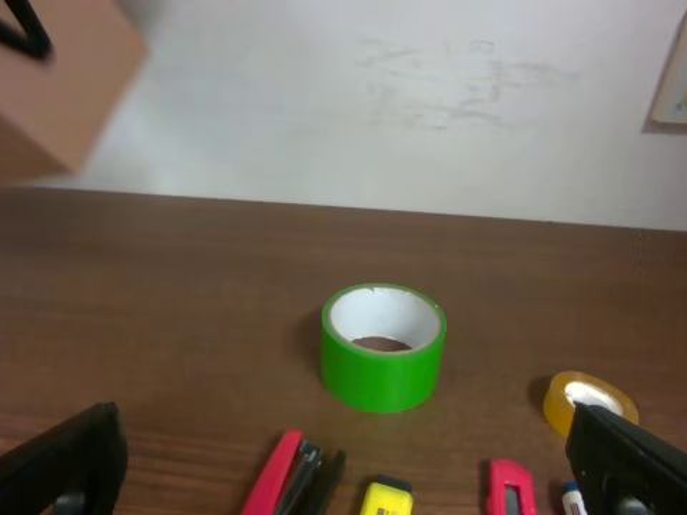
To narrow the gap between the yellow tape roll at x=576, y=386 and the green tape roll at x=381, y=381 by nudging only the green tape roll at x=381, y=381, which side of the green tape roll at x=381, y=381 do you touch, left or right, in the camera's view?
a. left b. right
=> a
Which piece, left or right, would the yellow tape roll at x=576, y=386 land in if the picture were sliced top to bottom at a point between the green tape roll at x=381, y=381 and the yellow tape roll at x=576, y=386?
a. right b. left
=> a
